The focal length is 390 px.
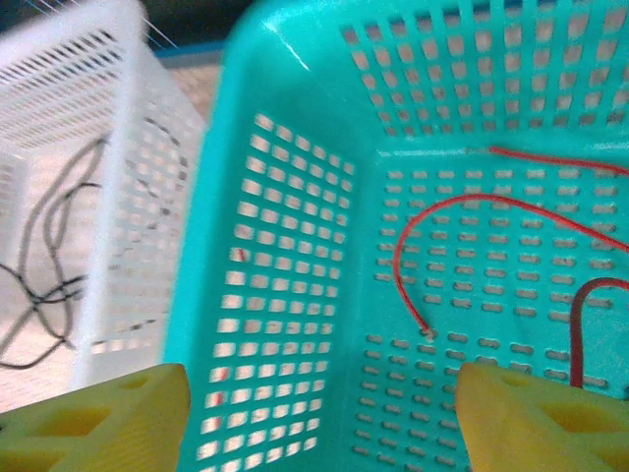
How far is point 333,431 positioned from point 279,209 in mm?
132

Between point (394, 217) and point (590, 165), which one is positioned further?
point (394, 217)

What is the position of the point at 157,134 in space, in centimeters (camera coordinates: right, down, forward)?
(-10.1, -6.8, 24.5)

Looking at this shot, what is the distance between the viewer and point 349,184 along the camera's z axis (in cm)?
23.0

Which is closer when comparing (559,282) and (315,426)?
(559,282)

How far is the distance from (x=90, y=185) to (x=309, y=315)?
28.2 centimetres

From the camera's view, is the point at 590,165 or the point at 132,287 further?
the point at 132,287

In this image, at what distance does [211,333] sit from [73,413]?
0.301ft

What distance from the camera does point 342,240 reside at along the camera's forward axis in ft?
0.75

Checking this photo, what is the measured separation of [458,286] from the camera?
8.24 inches

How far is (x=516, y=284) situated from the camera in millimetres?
195

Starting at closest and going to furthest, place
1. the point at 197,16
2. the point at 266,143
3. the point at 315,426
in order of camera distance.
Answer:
the point at 266,143, the point at 315,426, the point at 197,16

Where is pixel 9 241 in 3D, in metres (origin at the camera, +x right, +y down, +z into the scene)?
(-0.334, 0.002, 0.414)

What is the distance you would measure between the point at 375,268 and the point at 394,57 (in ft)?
0.38

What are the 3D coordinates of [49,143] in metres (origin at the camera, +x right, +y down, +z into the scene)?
(-0.282, -0.102, 0.403)

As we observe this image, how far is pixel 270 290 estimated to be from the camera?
188mm

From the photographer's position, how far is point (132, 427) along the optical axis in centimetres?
6.8

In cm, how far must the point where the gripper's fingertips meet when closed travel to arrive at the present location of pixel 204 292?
8.3

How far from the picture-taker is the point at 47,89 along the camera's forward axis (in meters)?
0.32

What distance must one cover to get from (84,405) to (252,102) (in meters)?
0.14

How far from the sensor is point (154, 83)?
0.796 feet

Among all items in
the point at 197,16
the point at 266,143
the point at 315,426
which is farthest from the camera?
the point at 197,16

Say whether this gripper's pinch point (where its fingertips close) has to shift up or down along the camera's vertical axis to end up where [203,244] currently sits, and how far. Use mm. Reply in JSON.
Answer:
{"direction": "up", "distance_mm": 33}

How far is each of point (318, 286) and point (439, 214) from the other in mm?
80

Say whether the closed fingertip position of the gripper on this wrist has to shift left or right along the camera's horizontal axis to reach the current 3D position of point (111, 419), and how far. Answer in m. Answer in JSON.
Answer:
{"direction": "left", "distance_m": 0.036}

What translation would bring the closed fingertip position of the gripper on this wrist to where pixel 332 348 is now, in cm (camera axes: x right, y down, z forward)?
(0.8, 2.8, 12.8)

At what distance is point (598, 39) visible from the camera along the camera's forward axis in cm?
14.2
